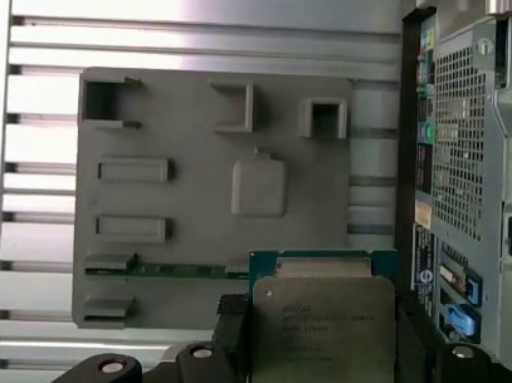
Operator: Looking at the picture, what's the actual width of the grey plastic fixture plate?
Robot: 21.6 centimeters
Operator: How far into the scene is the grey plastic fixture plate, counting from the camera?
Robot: 38.7 centimeters
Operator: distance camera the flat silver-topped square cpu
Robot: 14.7 centimeters
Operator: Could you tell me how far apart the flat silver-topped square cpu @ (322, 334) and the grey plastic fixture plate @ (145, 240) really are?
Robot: 27.2 centimeters
